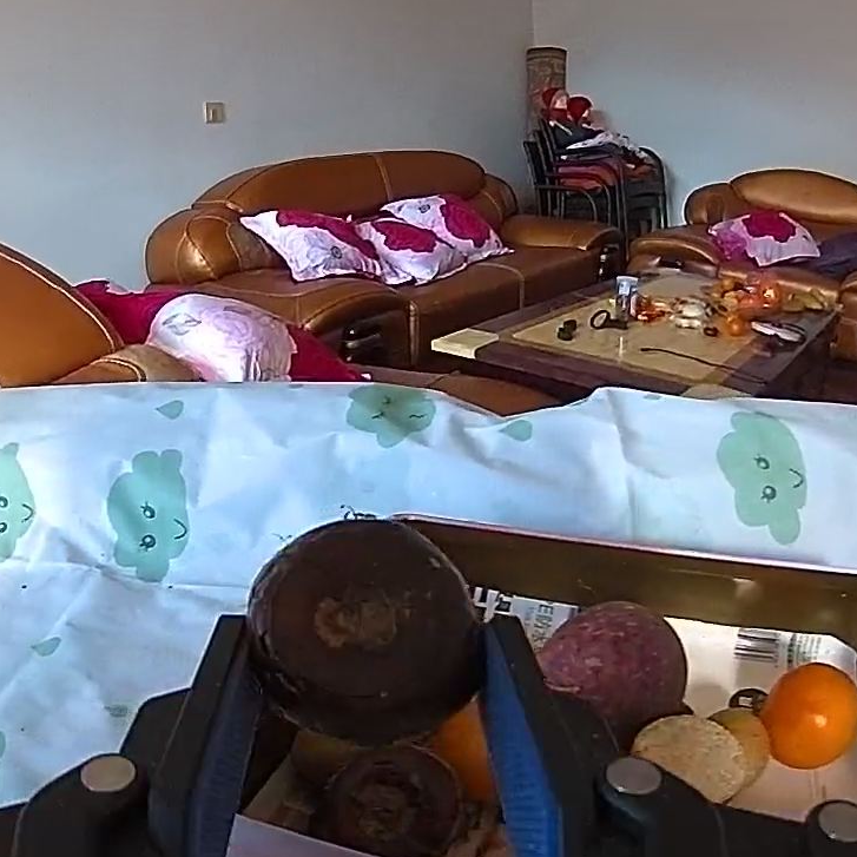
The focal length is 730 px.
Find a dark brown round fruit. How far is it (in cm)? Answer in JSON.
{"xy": [368, 641], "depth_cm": 11.0}
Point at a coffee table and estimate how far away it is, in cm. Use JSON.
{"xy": [663, 335], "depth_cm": 173.1}
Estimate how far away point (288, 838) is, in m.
0.144
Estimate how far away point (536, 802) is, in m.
0.075
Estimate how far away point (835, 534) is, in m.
0.271
